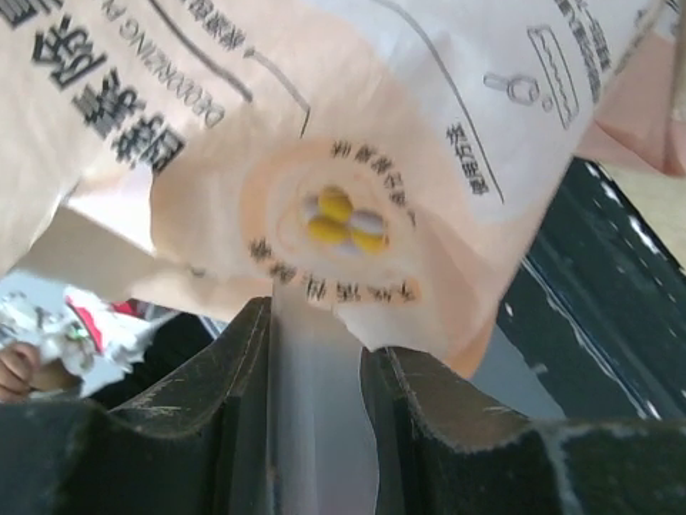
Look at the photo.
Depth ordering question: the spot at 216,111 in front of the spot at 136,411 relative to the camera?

No.

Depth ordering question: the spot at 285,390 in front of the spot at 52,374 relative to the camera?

Yes.

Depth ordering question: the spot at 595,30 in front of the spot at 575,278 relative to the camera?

Yes.

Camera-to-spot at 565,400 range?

0.331 m.

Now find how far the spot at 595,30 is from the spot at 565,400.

0.257 m.

